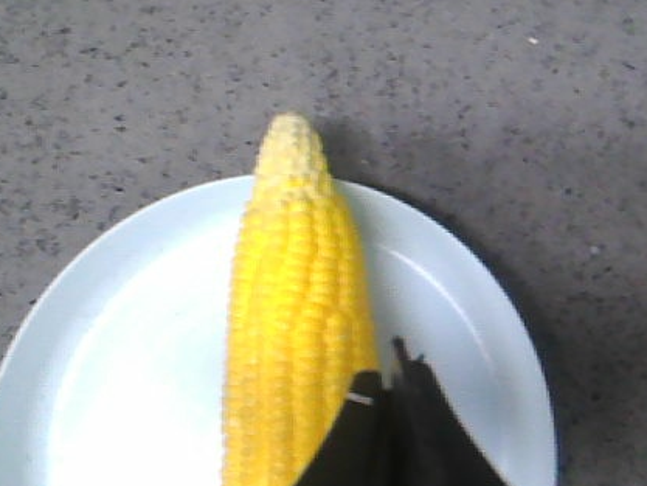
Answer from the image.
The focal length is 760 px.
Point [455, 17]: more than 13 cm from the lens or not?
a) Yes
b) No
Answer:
a
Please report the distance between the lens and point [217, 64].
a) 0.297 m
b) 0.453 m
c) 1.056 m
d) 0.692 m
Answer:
a
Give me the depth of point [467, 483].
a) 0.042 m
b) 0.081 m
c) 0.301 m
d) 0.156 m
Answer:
b
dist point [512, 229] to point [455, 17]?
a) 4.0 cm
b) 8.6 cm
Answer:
b
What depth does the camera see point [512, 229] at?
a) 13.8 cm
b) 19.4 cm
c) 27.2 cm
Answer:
c
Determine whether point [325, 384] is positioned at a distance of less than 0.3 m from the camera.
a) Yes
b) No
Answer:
a
